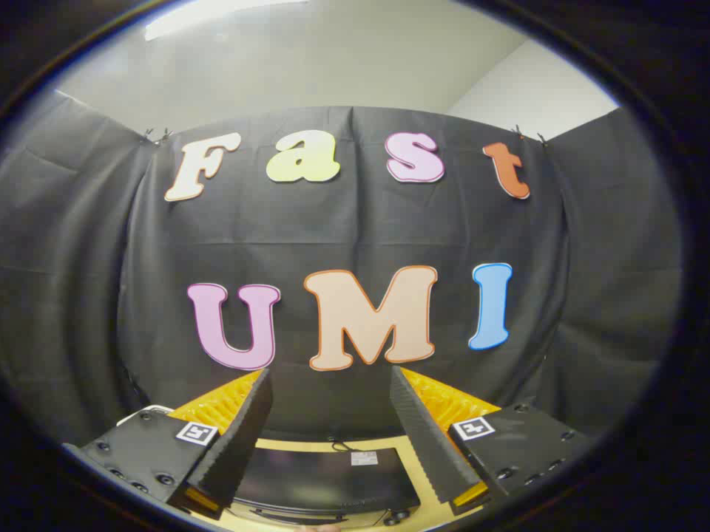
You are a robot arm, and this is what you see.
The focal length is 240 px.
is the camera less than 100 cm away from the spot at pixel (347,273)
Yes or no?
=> yes
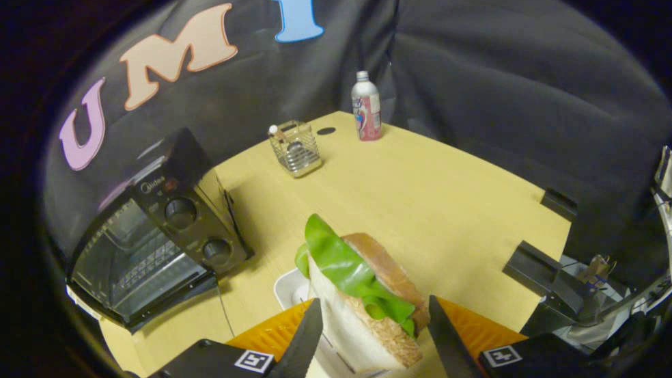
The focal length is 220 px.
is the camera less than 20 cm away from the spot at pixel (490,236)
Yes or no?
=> no
